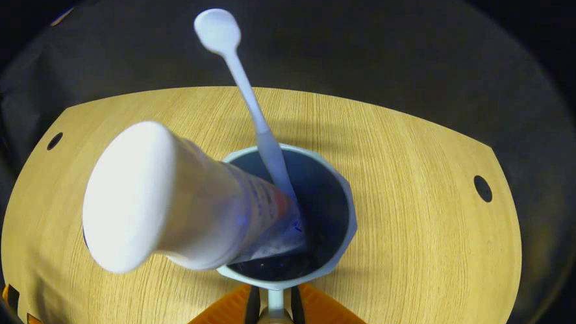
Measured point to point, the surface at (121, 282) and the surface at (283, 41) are 364 millimetres apart.
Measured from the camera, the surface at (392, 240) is 177 millimetres away.
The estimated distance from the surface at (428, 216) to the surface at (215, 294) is 245 millimetres.
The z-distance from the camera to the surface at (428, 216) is 197 millimetres.
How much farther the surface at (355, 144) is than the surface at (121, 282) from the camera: 131 millimetres.
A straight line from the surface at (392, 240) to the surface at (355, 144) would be 136 millimetres long.
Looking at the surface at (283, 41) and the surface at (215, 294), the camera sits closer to the surface at (215, 294).
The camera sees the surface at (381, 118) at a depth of 293 millimetres.
